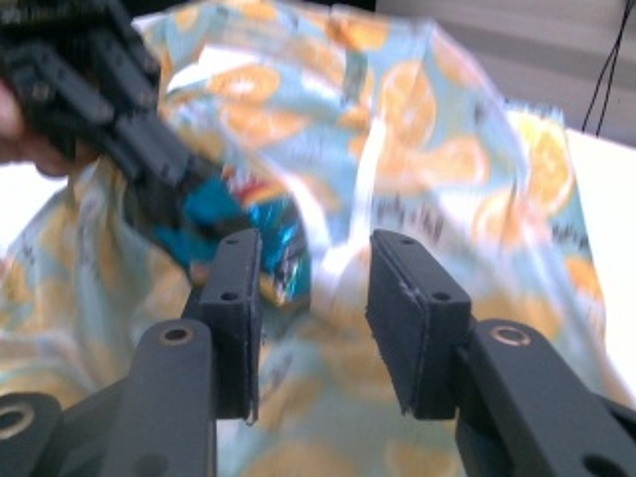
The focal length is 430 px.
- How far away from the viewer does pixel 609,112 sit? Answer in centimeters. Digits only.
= 139.9
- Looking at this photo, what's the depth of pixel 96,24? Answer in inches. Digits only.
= 6.9
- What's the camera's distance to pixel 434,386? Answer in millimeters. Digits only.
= 79
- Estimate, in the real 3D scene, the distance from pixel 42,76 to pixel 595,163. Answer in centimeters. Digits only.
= 46.2
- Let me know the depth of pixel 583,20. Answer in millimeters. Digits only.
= 1325
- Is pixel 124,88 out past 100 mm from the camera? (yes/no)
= yes
